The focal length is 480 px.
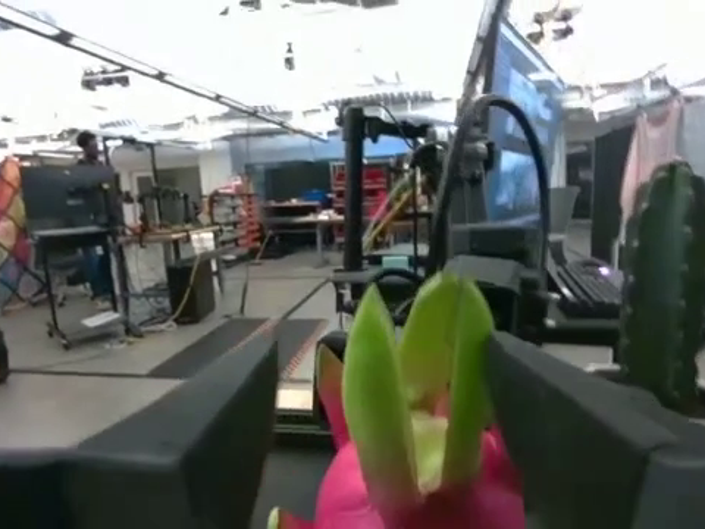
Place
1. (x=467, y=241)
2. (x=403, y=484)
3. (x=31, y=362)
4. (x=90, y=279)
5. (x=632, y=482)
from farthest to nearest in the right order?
(x=90, y=279) > (x=31, y=362) > (x=467, y=241) > (x=403, y=484) > (x=632, y=482)

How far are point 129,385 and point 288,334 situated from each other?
1.195 metres

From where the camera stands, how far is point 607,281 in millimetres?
1135

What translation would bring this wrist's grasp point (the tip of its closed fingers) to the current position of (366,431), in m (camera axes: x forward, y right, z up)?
(0.010, -0.004, -0.022)

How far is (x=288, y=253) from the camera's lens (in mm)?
5692

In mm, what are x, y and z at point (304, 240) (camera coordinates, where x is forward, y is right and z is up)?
(5708, -577, 291)

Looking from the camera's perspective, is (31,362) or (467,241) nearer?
(467,241)

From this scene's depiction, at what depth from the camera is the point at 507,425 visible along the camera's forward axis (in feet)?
0.310

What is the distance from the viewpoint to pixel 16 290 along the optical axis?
428.8 centimetres

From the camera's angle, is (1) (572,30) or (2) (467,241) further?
(1) (572,30)

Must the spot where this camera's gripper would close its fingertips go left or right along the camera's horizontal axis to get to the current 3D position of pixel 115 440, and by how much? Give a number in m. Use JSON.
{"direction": "left", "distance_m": 0.037}

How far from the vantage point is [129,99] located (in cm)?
482.0

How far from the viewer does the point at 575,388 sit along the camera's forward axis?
0.076 metres

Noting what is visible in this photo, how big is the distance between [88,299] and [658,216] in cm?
489.8

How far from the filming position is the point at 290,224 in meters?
5.555

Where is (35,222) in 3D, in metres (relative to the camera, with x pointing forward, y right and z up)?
(3.471, -2.368, 0.314)

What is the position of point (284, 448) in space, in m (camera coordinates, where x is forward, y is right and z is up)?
(0.643, -0.094, -0.251)

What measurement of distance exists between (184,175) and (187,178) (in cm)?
4.3

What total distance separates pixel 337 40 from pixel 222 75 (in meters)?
1.240

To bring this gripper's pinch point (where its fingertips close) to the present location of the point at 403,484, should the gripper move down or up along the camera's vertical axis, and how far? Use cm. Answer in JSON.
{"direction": "down", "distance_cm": 3.7}

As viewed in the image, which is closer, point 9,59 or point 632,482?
point 632,482

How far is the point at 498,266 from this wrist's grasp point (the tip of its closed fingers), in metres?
0.199

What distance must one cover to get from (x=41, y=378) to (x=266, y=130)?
339.4 cm

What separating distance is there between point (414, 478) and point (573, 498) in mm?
56

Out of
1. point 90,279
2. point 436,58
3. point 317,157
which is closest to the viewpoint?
point 90,279

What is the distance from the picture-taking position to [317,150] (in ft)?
18.063

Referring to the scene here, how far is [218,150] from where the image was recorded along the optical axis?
5.226 m
